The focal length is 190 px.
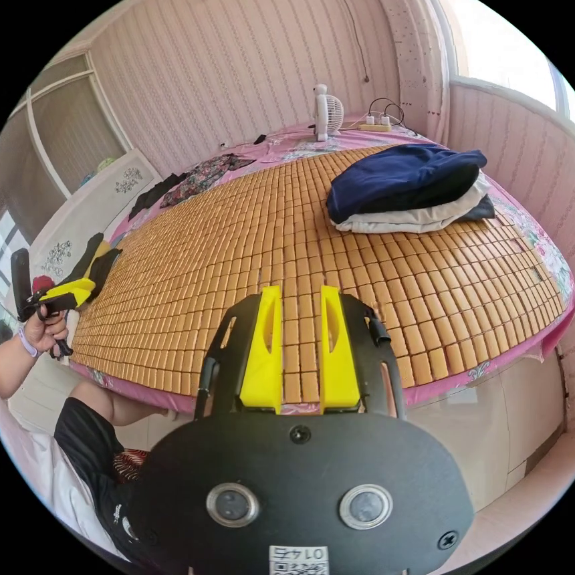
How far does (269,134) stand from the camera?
4.171 ft

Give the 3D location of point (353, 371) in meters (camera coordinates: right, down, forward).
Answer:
(0.025, 0.032, 0.065)

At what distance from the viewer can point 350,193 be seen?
0.298 meters

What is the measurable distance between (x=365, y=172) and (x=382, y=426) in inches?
16.58

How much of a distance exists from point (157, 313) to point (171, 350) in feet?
0.415

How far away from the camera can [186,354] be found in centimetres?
30.3

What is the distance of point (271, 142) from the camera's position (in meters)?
1.042

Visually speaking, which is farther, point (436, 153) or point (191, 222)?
point (191, 222)

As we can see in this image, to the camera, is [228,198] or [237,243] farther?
[228,198]

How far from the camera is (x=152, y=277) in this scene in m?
0.505

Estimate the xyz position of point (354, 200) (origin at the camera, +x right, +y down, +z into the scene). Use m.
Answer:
(0.111, -0.145, 0.282)

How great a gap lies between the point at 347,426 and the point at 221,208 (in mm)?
691

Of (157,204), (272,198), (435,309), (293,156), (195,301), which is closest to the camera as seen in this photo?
(435,309)

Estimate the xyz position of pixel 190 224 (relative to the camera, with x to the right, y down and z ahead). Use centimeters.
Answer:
(-35.6, -22.8, 61.7)

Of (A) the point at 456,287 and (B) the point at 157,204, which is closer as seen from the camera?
(A) the point at 456,287

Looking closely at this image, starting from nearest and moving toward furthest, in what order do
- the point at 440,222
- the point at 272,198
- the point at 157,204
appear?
1. the point at 440,222
2. the point at 272,198
3. the point at 157,204

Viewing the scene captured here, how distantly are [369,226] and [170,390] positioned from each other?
47.3 cm

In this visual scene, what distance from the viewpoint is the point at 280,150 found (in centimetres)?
84.3

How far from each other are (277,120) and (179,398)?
199.1 cm

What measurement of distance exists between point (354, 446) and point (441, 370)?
0.230 meters

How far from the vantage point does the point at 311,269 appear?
0.325 m

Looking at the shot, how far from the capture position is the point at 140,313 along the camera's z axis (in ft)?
1.378

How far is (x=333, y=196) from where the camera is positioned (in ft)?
1.083
